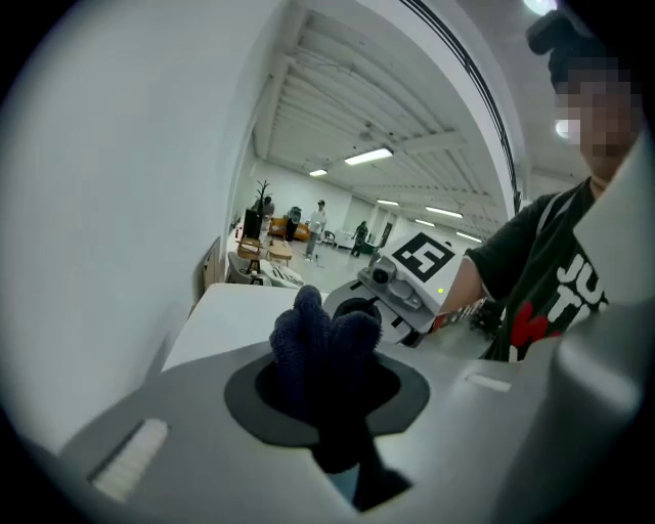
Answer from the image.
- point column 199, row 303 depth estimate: 461 mm
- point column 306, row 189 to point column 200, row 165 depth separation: 4165 mm
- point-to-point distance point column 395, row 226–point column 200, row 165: 5708 mm
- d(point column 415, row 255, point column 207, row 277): 1033 mm
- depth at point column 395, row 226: 5196 mm
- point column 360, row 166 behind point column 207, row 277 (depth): 2877 mm
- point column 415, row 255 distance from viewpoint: 164 mm
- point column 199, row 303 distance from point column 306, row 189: 4843 mm
